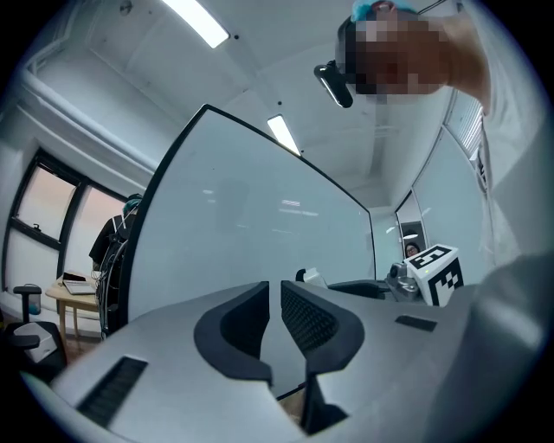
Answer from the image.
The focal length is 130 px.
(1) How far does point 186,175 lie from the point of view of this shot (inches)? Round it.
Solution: 10 inches.
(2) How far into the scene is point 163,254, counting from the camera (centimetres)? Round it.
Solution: The camera is 19 centimetres from point 163,254.
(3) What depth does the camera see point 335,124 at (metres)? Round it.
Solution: Around 1.71 metres.
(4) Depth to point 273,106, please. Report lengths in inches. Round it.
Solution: Its depth is about 62 inches.
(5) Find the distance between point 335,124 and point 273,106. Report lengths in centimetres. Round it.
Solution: About 101 centimetres.
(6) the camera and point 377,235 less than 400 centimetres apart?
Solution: Yes
